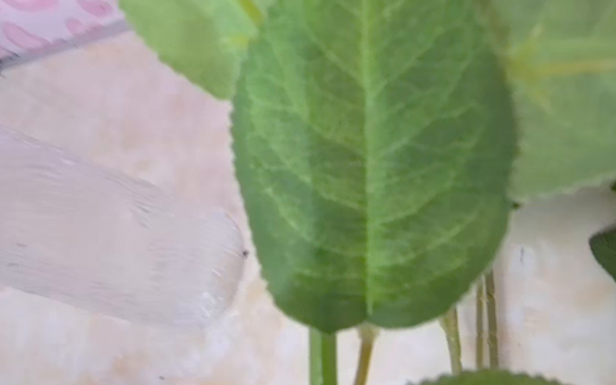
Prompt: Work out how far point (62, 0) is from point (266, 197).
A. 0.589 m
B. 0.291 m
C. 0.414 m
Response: A.

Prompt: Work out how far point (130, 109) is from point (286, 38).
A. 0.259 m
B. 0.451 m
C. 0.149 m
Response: B.

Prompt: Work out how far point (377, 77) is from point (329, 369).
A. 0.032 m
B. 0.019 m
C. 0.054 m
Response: C.

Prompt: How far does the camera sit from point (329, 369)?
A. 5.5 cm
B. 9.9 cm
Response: B.

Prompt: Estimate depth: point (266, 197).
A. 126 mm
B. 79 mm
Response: B.

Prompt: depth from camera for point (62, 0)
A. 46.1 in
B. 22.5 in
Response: B.

